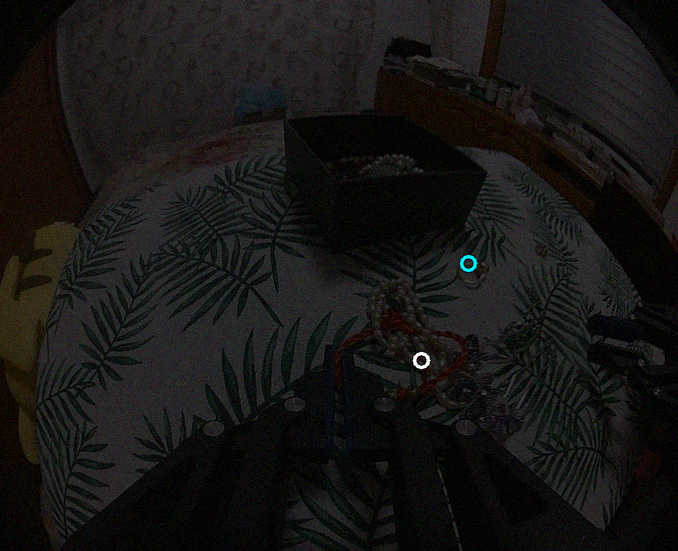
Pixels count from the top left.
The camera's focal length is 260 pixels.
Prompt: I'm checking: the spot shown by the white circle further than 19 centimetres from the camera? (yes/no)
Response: No.

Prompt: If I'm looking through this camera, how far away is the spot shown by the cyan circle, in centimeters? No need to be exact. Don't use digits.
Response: Eighteen centimetres.

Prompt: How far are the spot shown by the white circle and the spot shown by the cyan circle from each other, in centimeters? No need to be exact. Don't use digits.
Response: Nine centimetres.

